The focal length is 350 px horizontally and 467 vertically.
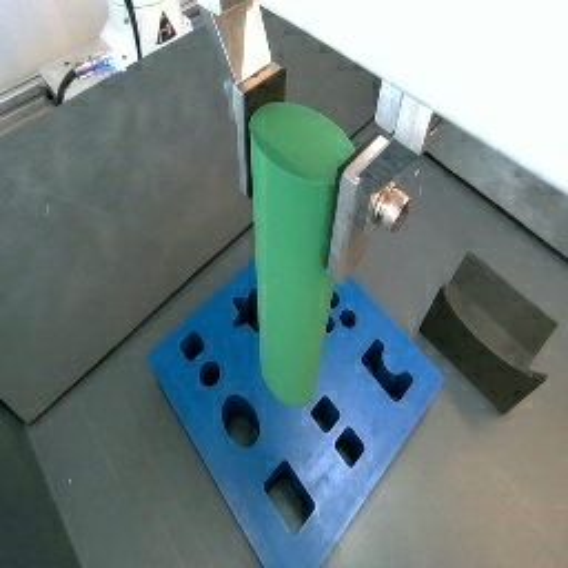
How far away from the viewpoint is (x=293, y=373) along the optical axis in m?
0.208

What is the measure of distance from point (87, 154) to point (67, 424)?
231 mm

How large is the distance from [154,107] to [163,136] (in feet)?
0.088

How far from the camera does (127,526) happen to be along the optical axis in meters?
0.346

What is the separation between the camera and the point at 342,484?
32.1cm

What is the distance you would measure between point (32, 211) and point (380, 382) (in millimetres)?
404

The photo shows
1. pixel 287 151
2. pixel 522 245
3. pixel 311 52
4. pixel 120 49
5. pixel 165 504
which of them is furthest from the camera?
pixel 120 49

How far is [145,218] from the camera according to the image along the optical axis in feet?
1.421

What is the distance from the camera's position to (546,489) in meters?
0.369

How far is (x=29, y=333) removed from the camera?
1.226 feet

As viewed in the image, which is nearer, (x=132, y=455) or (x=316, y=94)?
(x=132, y=455)

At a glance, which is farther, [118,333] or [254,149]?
[118,333]

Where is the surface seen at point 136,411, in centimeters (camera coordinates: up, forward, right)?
(-10.8, 39.8, -16.2)

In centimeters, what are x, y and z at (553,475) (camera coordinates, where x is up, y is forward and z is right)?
(-15.4, 37.4, 30.0)

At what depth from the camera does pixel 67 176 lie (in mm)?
382

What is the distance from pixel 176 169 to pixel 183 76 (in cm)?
8.9

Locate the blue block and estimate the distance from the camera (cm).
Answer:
[205, 356], 37.5 cm

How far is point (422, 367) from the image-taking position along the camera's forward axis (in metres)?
0.374
